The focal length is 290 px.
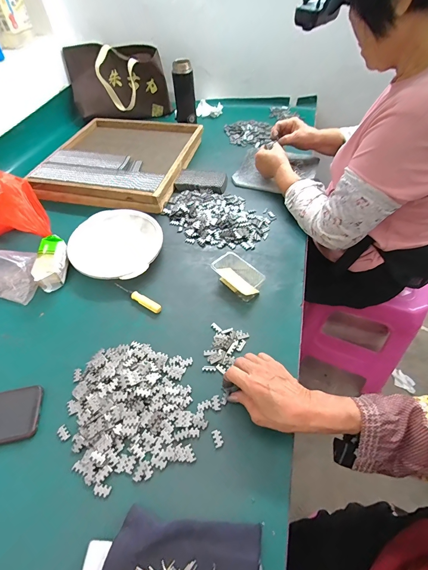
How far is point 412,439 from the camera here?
0.340m

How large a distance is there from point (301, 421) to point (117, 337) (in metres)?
0.334

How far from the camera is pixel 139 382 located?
0.448 m

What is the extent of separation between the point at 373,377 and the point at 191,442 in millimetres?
845

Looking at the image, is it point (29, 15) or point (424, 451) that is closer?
point (424, 451)

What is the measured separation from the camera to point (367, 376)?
101.3 cm

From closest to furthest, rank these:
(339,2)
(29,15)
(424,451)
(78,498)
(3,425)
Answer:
(424,451) → (78,498) → (3,425) → (339,2) → (29,15)

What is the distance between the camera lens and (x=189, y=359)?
19.13 inches

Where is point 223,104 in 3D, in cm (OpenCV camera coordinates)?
(3.3, -66.0, 105.6)

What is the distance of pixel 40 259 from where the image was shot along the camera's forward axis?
572mm

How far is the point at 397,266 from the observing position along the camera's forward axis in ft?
2.173

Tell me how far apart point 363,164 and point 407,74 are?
16.6 centimetres

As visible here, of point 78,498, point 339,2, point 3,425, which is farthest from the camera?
point 339,2

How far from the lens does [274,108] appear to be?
1.054m

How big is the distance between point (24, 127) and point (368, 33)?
98.4 centimetres

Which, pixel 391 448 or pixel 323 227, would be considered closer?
pixel 391 448

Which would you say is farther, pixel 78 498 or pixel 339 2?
pixel 339 2

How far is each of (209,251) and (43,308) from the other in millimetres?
356

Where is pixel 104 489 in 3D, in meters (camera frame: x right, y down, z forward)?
(-0.142, 0.265, 0.375)

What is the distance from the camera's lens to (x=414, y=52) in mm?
461

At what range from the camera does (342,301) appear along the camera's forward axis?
78.1 centimetres

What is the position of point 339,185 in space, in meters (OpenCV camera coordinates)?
(0.238, -0.189, 0.548)

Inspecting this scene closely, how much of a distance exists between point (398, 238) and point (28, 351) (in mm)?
747
